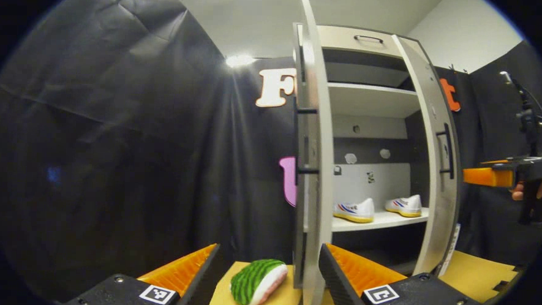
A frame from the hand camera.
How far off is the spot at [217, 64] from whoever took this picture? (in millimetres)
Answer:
926 millimetres
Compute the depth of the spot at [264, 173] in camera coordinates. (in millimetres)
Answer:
948 millimetres
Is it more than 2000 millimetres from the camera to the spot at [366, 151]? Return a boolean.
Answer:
false
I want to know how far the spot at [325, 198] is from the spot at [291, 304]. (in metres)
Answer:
0.472 metres
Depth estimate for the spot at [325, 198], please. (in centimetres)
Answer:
22.1 centimetres
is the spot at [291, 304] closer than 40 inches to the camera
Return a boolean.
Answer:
true
